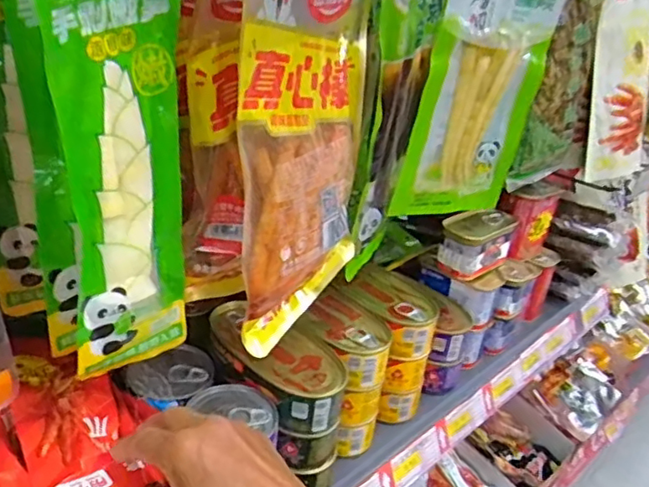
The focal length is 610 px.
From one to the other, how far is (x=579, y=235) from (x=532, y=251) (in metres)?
0.097

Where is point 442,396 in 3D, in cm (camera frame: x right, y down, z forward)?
(13.0, 17.0, 68.0)

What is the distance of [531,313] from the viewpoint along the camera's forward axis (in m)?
0.835

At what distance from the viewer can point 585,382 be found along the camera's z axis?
3.720 ft

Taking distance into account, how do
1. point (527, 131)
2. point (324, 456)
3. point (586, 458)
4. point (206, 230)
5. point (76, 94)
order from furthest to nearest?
1. point (586, 458)
2. point (527, 131)
3. point (324, 456)
4. point (206, 230)
5. point (76, 94)

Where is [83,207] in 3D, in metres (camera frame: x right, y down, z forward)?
(-0.137, -0.020, 0.344)

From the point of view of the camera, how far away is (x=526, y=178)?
0.718 metres

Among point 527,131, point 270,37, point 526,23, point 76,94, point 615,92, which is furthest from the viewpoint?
point 615,92

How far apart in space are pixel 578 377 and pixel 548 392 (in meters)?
0.060

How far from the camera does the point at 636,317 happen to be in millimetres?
1529

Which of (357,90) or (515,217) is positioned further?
(515,217)

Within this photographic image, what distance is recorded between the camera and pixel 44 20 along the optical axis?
0.289 metres

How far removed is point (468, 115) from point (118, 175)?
0.379m

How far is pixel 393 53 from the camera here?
0.496 metres

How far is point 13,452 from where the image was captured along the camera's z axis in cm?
40.0

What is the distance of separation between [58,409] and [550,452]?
970 mm

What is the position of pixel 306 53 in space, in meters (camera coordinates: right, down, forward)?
(-0.012, -0.128, 0.417)

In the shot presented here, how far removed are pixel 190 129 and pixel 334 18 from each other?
138 mm

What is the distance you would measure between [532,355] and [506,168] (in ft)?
0.852

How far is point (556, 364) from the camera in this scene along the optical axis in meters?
1.174

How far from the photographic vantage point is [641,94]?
818 mm

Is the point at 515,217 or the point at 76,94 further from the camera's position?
the point at 515,217

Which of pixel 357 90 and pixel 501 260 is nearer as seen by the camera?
pixel 357 90
